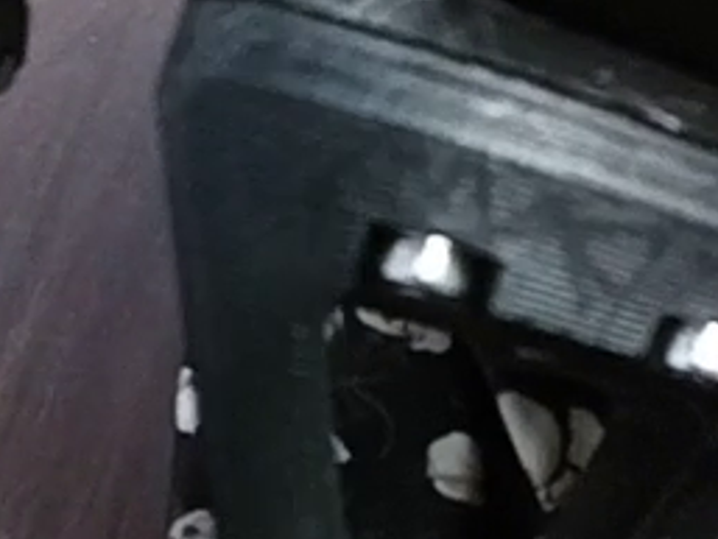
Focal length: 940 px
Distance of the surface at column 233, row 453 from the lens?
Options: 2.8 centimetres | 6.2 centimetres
6.2 centimetres
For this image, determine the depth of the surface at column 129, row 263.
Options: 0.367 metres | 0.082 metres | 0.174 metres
0.174 metres
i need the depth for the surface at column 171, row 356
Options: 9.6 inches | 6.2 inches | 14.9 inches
6.2 inches
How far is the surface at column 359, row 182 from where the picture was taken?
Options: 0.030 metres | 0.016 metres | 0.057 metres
0.057 metres
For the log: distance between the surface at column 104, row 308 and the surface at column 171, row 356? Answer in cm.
1.9 centimetres
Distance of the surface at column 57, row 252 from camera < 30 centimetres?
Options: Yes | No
Yes
